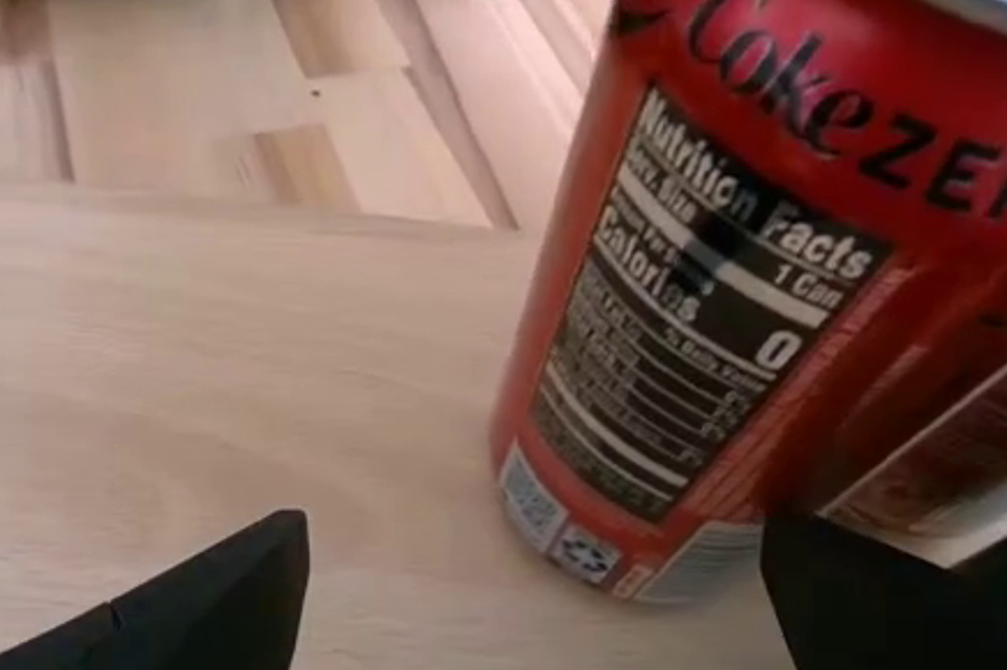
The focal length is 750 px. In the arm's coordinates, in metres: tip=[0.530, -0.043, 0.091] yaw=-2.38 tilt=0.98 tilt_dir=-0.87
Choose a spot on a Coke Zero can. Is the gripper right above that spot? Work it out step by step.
Coke Zero can: pixel (828, 287)
Spot straight below the gripper: (498, 647)
Offset right in the picture: about 0.022 m
Offset up in the picture: about 0.007 m
Picture right, in the arm's axes = (cos(yaw), sin(yaw)) = (cos(-2.38), sin(-2.38)) = (-0.724, -0.690)
Picture up, in the arm's axes = (-sin(yaw), cos(yaw)) = (0.690, -0.724)
Move = offset right * picture right + offset up * picture up = 0.022 * (-0.724, -0.690) + 0.007 * (0.690, -0.724) = (-0.011, -0.020) m
Target = tip + move = (0.530, -0.043) + (-0.011, -0.020) = (0.519, -0.063) m
Length of the move = sqrt((-0.011)^2 + (-0.020)^2) = 0.023 m
Lined up (within 0.02 m)? 0.023 >= 0.02, so no
